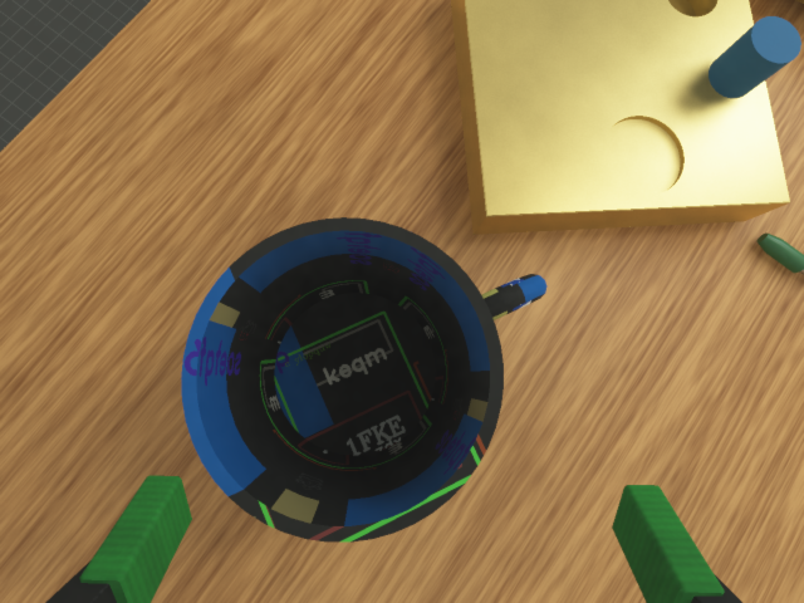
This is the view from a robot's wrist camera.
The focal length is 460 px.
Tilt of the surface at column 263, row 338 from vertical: 5 deg
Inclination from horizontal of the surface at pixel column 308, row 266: 88 deg
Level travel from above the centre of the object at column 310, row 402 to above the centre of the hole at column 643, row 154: 172 millimeters
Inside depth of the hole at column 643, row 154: 3 millimeters
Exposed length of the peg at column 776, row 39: 26 millimeters
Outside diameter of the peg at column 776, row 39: 23 millimeters
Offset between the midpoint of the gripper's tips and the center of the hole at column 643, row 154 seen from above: 180 millimeters
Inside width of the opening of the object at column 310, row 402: 86 millimeters
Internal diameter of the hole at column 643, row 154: 41 millimeters
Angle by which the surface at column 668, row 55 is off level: 0 deg
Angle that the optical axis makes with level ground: 80 deg
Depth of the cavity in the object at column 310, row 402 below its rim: 85 millimeters
